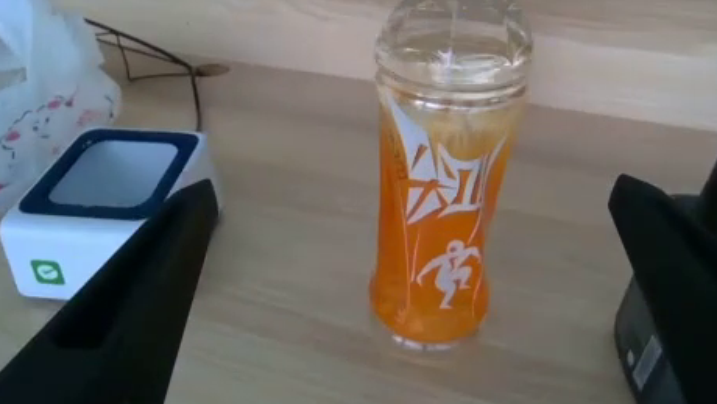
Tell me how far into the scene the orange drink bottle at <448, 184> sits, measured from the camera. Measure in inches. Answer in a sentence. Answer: Relative to the camera, the orange drink bottle at <448, 184> sits at a depth of 8.6 inches.
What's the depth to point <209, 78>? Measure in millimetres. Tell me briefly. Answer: Measured from the camera, point <209, 78> is 648 millimetres away.
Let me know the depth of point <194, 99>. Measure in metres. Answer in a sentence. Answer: Relative to the camera, point <194, 99> sits at a depth of 0.599 metres.
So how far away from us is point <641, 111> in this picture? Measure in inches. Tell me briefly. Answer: The distance between the lens and point <641, 111> is 20.2 inches.
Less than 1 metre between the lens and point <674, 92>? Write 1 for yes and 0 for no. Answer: 1
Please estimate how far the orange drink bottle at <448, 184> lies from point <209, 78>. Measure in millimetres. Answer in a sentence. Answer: The real-world distance between the orange drink bottle at <448, 184> and point <209, 78> is approximately 506 millimetres.
